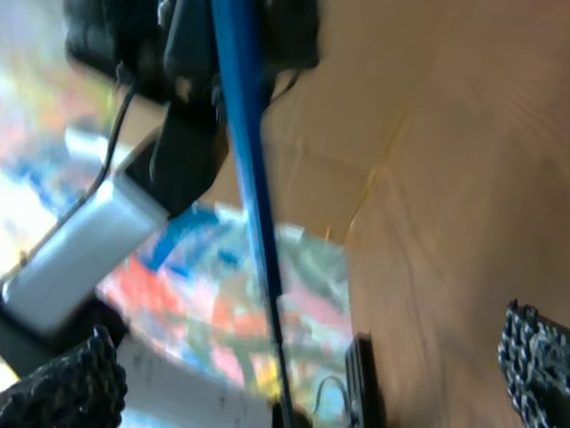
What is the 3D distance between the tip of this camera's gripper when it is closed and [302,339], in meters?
1.17

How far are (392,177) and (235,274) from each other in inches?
21.51

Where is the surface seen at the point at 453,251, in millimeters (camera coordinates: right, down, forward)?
(207, 46, 467)

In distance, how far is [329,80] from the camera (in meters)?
0.79

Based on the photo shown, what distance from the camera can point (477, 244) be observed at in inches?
16.61

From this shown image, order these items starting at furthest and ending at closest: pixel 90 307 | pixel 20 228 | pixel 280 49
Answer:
pixel 20 228 → pixel 90 307 → pixel 280 49

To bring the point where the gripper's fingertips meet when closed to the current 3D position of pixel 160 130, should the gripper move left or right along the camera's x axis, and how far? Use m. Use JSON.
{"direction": "left", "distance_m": 0.086}

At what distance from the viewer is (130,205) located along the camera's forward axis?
11.23 inches

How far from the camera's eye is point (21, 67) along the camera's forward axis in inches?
34.94

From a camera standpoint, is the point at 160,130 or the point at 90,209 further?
the point at 90,209

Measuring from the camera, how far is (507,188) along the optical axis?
398 mm

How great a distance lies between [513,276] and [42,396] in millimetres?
382

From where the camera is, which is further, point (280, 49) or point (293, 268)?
point (293, 268)

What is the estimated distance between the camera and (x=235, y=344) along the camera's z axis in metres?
1.24

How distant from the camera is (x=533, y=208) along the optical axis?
1.155 feet

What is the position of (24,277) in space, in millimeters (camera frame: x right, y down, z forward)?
(-219, 54, 330)

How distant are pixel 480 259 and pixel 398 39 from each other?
500 mm

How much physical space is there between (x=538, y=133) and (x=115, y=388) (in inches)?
16.67

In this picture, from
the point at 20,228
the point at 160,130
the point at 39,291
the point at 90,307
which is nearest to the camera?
the point at 160,130

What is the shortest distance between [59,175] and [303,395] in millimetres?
1028

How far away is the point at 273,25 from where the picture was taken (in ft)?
0.56

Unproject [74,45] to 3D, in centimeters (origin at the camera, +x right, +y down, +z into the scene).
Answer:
(-12.9, -10.3, 23.9)

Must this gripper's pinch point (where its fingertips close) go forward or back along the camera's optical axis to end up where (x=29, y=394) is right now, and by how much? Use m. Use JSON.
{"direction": "back", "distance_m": 0.025}

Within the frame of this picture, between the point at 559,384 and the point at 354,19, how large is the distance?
770mm

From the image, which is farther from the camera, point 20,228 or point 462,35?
point 20,228

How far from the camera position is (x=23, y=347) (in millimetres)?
343

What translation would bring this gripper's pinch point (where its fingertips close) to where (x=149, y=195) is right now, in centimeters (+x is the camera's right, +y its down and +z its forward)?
(-10.1, -4.8, 18.6)
